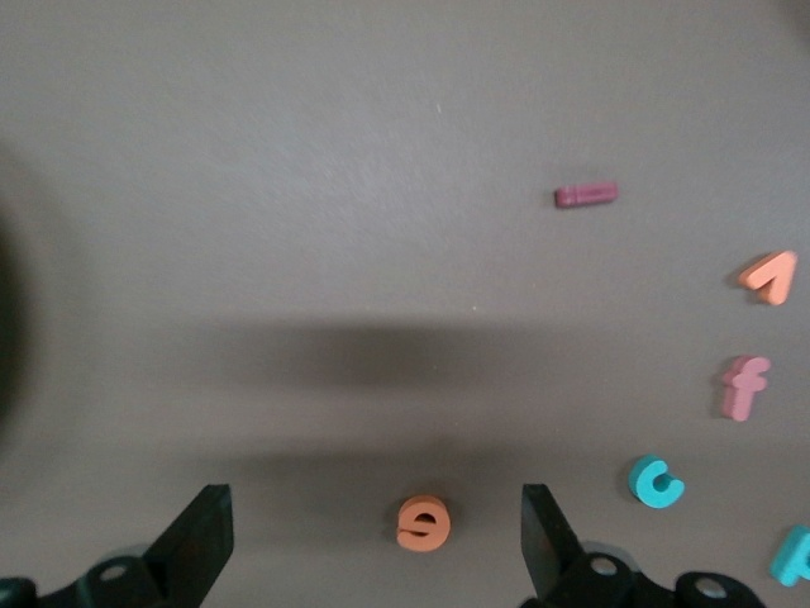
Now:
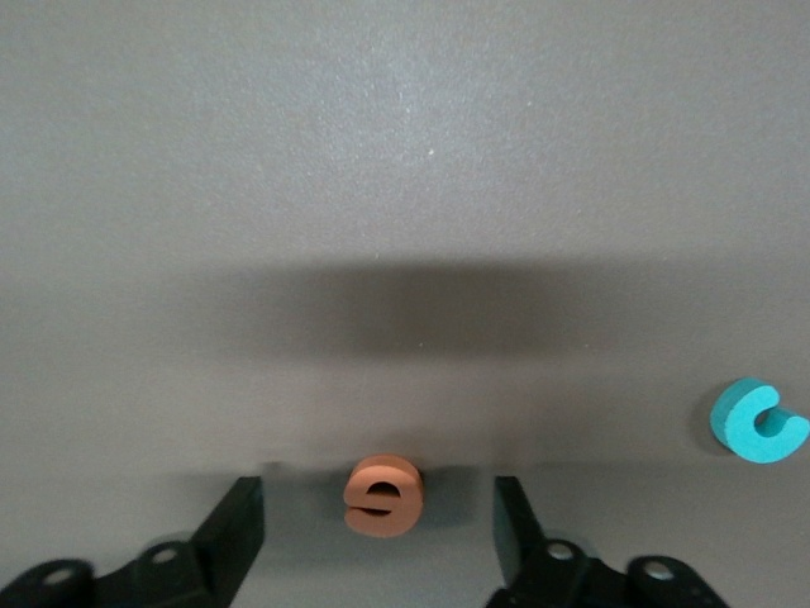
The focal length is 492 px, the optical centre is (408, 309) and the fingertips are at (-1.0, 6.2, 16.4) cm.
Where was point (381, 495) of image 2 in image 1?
[423, 522]
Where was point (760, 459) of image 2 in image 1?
[656, 505]
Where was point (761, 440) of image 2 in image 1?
[657, 493]
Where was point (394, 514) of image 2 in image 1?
[431, 535]
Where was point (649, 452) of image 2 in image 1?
[592, 500]
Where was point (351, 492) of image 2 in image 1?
[402, 519]
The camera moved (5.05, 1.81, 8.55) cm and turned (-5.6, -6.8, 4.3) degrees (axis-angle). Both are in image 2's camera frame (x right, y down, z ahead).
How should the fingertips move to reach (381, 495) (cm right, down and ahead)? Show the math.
In image 1: (423, 522)
Lens distortion: small
Without the rotation = (423, 522) rotated by (5.6, 6.8, -4.3) degrees = (494, 465)
Parallax in x = 494 - 381 = 113 px
Pixels from centre = 494 - 408 = 86 px
Depth = (focal length × move right - pixels from centre × move ahead) / parallax = (492 × 5.05 - 86 × 8.55) / 113 = (2484.6 - 735.3) / 113 = 1749.3 / 113 = 15.5 cm
Right of the camera = (x - centre x) × depth / focal length = (381 - 408) × 15.5 / 492 = -0.9 cm
Down from the camera = (y - centre y) × depth / focal length = (495 - 309) × 15.5 / 492 = 5.9 cm
From the fingertips = (right, down, depth) - fingertips = (-0.9, 5.9, 15.5) - (-1.0, 6.2, 16.4) = (0.1, -0.3, -0.9) cm
Between the fingers? yes
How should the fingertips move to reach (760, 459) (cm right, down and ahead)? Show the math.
In image 1: (656, 505)
Lens distortion: small
Without the rotation = (656, 505) rotated by (5.6, 6.8, -4.3) degrees = (738, 441)
Parallax in x = 738 - 760 = -22 px
Pixels from centre = 738 - 408 = 330 px
Depth = (focal length × move right - pixels from centre × move ahead) / parallax = (492 × 5.05 - 330 × 8.55) / (-22) = (2484.6 - 2821.5) / (-22) = -336.9 / (-22) = 15.3 cm
Right of the camera = (x - centre x) × depth / focal length = (760 - 408) × 15.3 / 492 = 10.9 cm
Down from the camera = (y - centre y) × depth / focal length = (459 - 309) × 15.3 / 492 = 4.7 cm
From the fingertips = (right, down, depth) - fingertips = (10.9, 4.7, 15.3) - (-1.0, 6.2, 16.4) = (11.9, -1.5, -1.1) cm
Between the fingers? no
